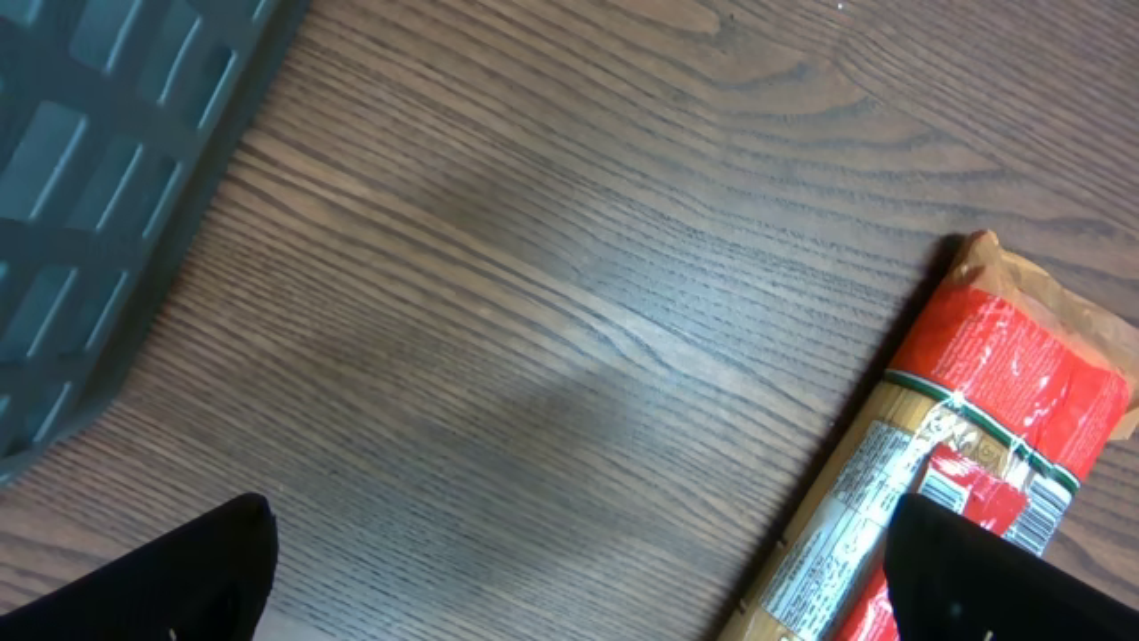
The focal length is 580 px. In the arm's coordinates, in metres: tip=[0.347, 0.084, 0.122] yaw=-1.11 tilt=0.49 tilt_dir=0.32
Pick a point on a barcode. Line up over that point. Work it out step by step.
Barcode: at (938, 483)
Going straight down, the gripper lands at: (543, 417)
Offset right in the picture ~ 0.134 m
Offset up in the picture ~ -0.018 m
Picture right, in the arm's axes = (cos(yaw), sin(yaw)) = (cos(-1.11), sin(-1.11)) = (0.445, -0.896)
Picture up, in the arm's axes = (-sin(yaw), cos(yaw)) = (0.896, 0.445)
Move = offset right * picture right + offset up * picture up = 0.134 * (0.445, -0.896) + (-0.018) * (0.896, 0.445) = (0.044, -0.128) m
New position = tip + move = (0.347, 0.084) + (0.044, -0.128) = (0.391, -0.044) m
Distance to move = sqrt(0.044**2 + (-0.128)**2) = 0.135 m
Lined up before moving (within 0.02 m)? 0.135 >= 0.02, so no
